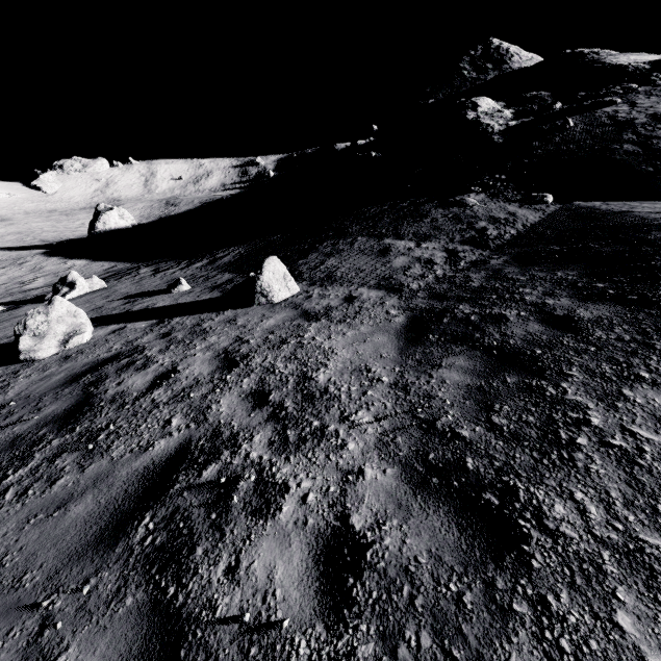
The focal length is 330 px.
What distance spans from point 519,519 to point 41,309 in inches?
404

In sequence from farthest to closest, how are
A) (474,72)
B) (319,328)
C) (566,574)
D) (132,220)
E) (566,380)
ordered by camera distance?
1. (474,72)
2. (132,220)
3. (319,328)
4. (566,380)
5. (566,574)

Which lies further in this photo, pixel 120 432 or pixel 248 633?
pixel 120 432

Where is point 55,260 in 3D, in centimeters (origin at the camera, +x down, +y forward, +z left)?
(-595, 2835, 2340)

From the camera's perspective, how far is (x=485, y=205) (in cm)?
1317

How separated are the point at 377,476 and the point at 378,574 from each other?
0.79 metres

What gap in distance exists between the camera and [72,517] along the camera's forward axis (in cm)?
294

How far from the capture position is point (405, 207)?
15895mm

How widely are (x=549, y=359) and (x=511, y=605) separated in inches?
108

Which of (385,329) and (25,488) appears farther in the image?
(385,329)

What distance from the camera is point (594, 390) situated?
3.16 meters

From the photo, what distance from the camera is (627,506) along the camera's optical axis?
2.16m

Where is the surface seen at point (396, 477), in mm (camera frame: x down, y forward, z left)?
(1238, 2812, -554)

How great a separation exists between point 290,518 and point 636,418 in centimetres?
294

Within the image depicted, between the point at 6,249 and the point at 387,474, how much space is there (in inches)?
1850

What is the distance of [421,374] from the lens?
4177 mm

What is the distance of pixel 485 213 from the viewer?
40.3 ft

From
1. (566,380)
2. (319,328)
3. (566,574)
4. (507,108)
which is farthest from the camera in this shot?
(507,108)

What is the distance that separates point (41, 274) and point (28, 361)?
23.7 metres

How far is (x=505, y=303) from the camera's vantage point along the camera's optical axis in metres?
5.51

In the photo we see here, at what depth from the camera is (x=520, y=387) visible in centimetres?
347

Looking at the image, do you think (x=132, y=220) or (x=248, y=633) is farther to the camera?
(x=132, y=220)

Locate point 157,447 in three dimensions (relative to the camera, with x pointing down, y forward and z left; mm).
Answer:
(1270, 3629, 1884)
